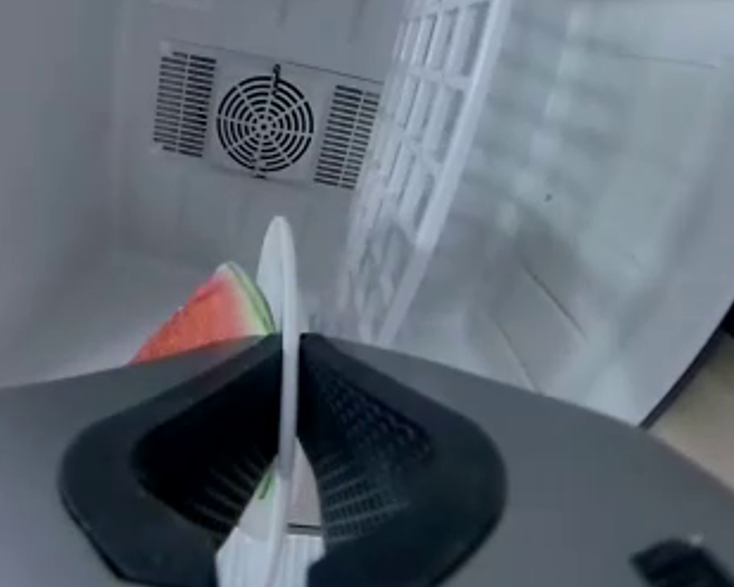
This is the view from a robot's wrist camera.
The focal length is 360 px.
What's the z-distance of the point at (x=238, y=8) from the camera? 7.9 in
What distance separates the point at (x=424, y=407) from the camera? 3.2 in
Is the separation between the point at (x=587, y=222) and the camera under 4 in? Answer yes or no. no
Depth to the point at (x=414, y=276), please. 6.4 in
Out of the point at (x=207, y=379) and the point at (x=22, y=329), which is closer in? the point at (x=207, y=379)
Where along the depth axis is the point at (x=274, y=15), counting from the camera? 8.2 in
